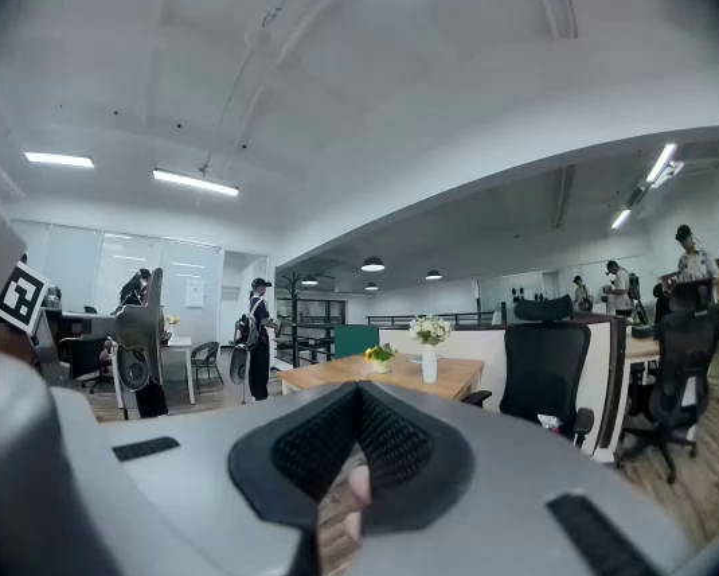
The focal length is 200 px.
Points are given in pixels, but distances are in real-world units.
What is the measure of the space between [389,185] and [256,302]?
6.754 feet

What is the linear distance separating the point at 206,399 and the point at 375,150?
391.9 cm

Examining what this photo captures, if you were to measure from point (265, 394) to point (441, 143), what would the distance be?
338.1cm

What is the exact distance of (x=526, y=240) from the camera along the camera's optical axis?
4.689 metres

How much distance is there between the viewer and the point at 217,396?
2.257 metres

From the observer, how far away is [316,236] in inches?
119.32

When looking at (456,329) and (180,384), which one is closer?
(456,329)

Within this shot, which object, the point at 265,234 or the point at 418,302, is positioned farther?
the point at 418,302

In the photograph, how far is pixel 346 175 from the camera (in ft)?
8.591

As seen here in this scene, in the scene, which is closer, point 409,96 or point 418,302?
point 409,96

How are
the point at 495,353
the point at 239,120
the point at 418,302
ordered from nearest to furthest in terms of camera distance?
the point at 495,353 < the point at 239,120 < the point at 418,302

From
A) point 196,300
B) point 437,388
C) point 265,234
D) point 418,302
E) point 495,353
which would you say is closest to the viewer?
point 437,388

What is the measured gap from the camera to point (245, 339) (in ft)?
7.205

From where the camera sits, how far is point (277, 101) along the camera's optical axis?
1.966 meters

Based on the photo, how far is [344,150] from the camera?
8.766ft

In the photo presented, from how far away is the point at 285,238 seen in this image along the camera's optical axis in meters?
3.910

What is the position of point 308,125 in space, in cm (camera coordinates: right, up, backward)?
(-75.0, 238.4, -243.7)

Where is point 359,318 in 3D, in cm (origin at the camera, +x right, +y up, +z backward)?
(0.2, -102.9, -681.3)

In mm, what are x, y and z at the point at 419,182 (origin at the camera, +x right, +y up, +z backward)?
(585, 1014, -1767)

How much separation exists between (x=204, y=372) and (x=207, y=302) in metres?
1.229

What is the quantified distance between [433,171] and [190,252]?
13.012 ft

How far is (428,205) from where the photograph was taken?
181.9 cm

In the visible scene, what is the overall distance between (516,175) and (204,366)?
433.7 centimetres
